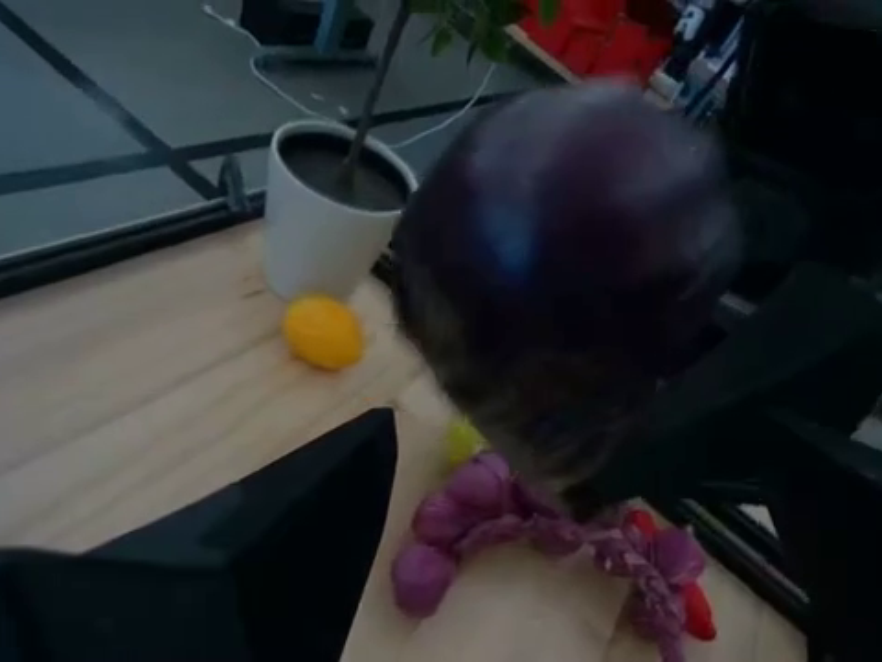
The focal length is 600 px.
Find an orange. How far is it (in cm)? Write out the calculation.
Location: (322, 324)
Opposite edges: (283, 332), (361, 332)
Apparent span = 361 - 283 = 78 px
Actual span ≈ 6.6 cm
Distance from the camera = focal length * actual span / apparent span = 600 * 6.6 / 78 = 50.8 cm
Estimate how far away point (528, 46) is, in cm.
199.5
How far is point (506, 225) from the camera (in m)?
0.081
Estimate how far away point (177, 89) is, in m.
2.139
